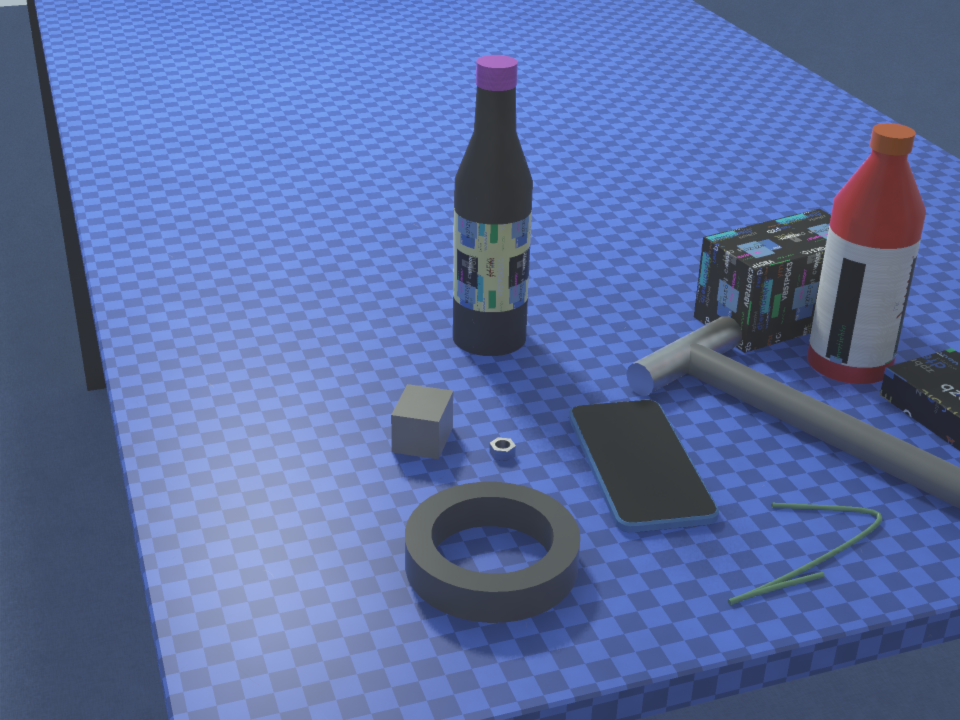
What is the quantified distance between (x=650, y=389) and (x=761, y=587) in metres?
0.222

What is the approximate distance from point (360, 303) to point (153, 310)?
0.566 feet

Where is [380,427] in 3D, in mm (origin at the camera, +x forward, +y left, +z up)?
(959, 72, -49)

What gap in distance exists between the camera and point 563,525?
0.826 m

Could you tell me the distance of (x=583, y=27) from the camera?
1.816 meters

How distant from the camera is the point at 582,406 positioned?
97.4cm

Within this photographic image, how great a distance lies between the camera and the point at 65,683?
1.950 meters

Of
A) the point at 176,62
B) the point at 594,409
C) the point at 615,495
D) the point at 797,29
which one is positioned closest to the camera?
the point at 615,495

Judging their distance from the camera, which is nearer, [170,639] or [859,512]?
[170,639]

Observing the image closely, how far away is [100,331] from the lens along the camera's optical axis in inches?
42.17

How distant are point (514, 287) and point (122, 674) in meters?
1.216

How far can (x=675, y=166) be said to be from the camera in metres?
1.395

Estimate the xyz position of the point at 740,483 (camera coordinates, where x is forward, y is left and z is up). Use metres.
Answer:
(0.909, -0.180, -0.085)

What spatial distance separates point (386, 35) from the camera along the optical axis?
1.767 m

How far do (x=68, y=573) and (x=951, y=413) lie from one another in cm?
161.3

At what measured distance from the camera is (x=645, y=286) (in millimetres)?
1158

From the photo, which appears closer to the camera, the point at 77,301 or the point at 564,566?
the point at 564,566
